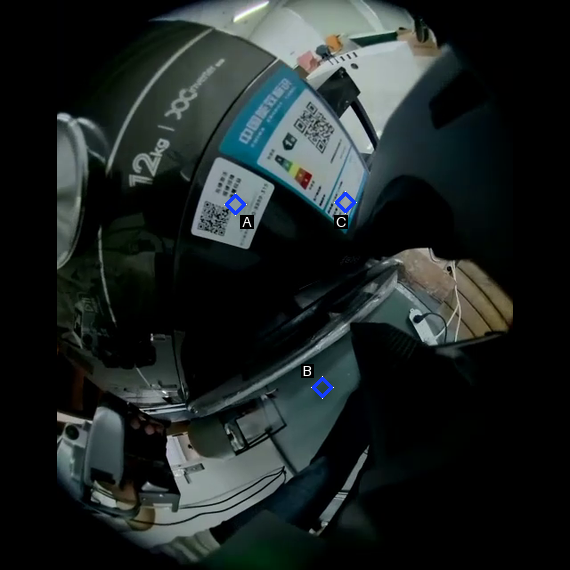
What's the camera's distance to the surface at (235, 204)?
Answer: Around 5.7 centimeters.
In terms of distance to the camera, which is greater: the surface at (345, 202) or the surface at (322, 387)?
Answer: The farther one is the surface at (322, 387).
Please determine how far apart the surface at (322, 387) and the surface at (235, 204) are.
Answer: I'd say 99.3 centimeters.
